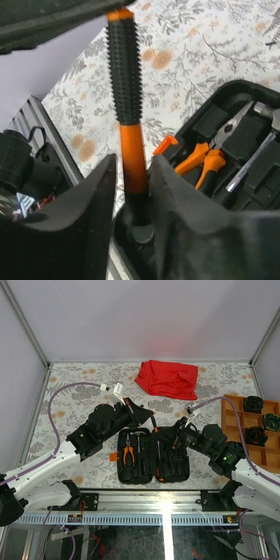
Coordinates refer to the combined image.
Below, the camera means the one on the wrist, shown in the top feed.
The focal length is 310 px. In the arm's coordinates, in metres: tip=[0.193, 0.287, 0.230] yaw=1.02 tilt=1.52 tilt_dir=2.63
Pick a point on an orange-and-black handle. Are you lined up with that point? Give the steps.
Orange-and-black handle: pixel (125, 71)
Where the gripper would land if lowered straight down: (278, 251)
Offset right in the picture: about 0.025 m (measured in the arm's xy plane; from this camera angle, the point appears left of the landing spot)
Offset up in the picture: about 0.014 m
Picture right, in the arm's axes = (cos(yaw), sin(yaw)) = (cos(1.02), sin(1.02)) = (0.523, 0.852)
Picture up, in the arm's axes = (-sin(yaw), cos(yaw)) = (-0.852, 0.523)
Move = offset right * picture right + offset up * picture up = 0.025 * (0.523, 0.852) + 0.014 * (-0.852, 0.523) = (0.001, 0.029) m
New position = tip + move = (0.193, 0.287) + (0.001, 0.029) = (0.194, 0.316) m
Length of the move = sqrt(0.001^2 + 0.029^2) = 0.029 m
Lined up (within 0.02 m)? 0.029 >= 0.02, so no
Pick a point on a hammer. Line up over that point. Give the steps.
Hammer: pixel (274, 122)
Where the gripper would land if lowered straight down: (278, 251)
Offset right in the picture: about 0.036 m
Offset up in the picture: about 0.119 m
Picture right, in the arm's axes = (cos(yaw), sin(yaw)) = (cos(1.02), sin(1.02)) = (0.523, 0.852)
Picture up, in the arm's axes = (-sin(yaw), cos(yaw)) = (-0.852, 0.523)
Move = offset right * picture right + offset up * picture up = 0.036 * (0.523, 0.852) + 0.119 * (-0.852, 0.523) = (-0.083, 0.093) m
New position = tip + move = (0.193, 0.287) + (-0.083, 0.093) = (0.110, 0.380) m
Length of the move = sqrt((-0.083)^2 + 0.093^2) = 0.125 m
Lined up to begin with (within 0.02 m)? 0.125 >= 0.02, so no
